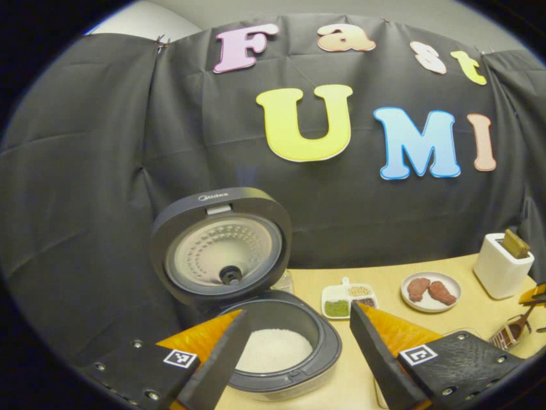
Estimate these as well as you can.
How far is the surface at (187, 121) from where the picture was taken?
roughly 81.9 cm
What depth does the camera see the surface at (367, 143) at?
roughly 67.9 cm
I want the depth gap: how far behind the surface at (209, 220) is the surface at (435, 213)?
roughly 36.3 cm
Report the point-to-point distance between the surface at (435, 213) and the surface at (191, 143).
roughly 110.6 cm
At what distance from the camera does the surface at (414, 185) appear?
roughly 66.4 cm
